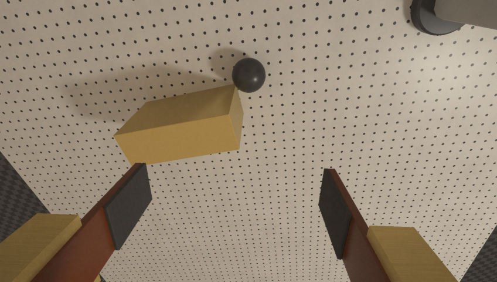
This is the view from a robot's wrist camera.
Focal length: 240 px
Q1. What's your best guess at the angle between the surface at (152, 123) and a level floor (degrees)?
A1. 90

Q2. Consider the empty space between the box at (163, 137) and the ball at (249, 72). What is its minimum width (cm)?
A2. 0.6

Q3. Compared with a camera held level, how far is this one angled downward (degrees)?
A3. 57

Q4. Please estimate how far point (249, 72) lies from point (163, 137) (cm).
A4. 16.4

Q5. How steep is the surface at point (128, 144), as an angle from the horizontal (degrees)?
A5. 0

